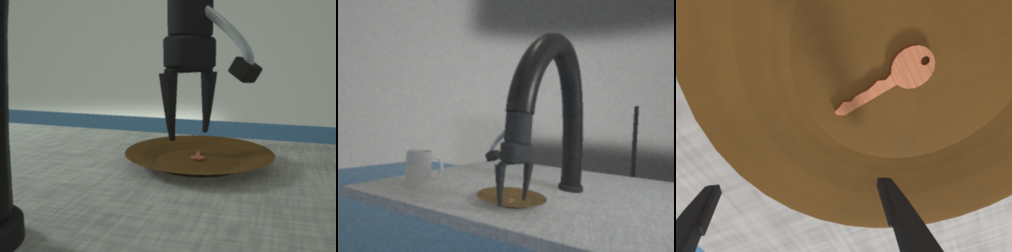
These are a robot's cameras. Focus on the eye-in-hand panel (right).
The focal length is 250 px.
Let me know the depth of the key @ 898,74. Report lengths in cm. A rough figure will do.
11
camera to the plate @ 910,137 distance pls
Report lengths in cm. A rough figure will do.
14
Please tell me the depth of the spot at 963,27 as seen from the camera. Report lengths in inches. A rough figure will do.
4
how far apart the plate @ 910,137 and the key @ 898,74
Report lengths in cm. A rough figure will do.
4
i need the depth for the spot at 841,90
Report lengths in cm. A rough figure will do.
12
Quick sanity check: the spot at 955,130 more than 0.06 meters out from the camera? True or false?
true
